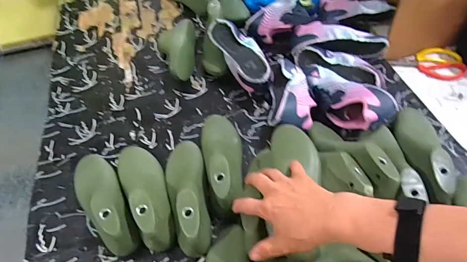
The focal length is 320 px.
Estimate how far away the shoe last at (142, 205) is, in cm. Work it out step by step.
Endpoints: (130, 146), (167, 249)
Physical size ≈ 18.7 cm
Size in the image = √((167 - 130)² + (249 - 146)²) = 109 px
Distance = focal length · physical size / size in the image = 320 · 18.7 / 109 = 54.9 cm
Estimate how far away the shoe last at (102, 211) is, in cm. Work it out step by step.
Endpoints: (86, 155), (123, 256)
Physical size ≈ 18.2 cm
Size in the image = √((123 - 86)² + (256 - 155)²) = 108 px
Distance = focal length · physical size / size in the image = 320 · 18.2 / 108 = 53.9 cm
